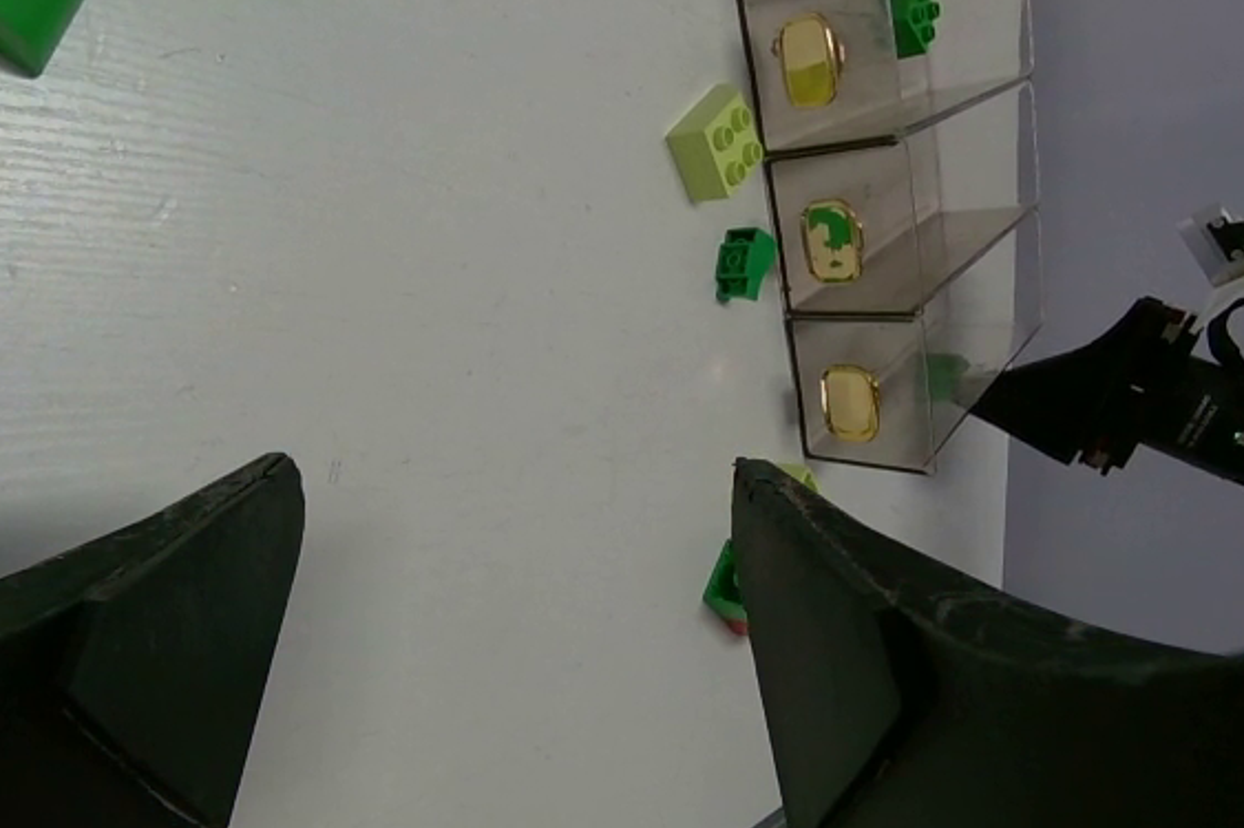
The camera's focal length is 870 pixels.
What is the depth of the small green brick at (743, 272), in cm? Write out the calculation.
True size ≈ 3.4 cm
Opposite edges: (739, 299), (751, 227)
Apparent size = √((751 − 739)² + (299 − 227)²) = 73 px
Distance from the camera = focal length × true size ÷ apparent size = 870 × 3.4 ÷ 73 = 40.5 cm
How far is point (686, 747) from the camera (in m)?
0.389
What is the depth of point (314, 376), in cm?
24.4
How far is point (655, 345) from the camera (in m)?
0.358
